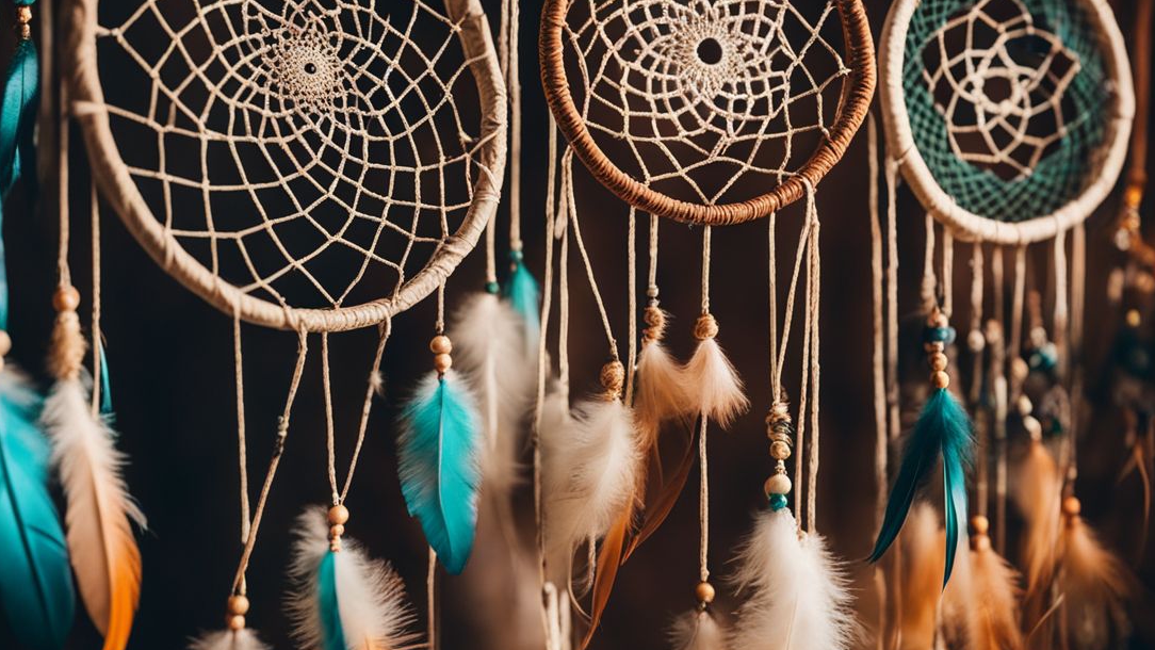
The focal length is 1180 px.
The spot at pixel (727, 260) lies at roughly 25.0 inches from the camera.
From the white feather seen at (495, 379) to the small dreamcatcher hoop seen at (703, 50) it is 7.3 inches.
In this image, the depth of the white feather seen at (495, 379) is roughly 22.2 inches.
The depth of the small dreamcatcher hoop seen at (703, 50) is 21.9 inches.
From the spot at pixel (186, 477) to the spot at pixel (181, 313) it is 3.2 inches.
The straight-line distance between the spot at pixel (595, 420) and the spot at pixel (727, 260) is 5.7 inches.
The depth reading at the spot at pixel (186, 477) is 23.1 inches.
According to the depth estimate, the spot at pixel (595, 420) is 21.3 inches from the camera.
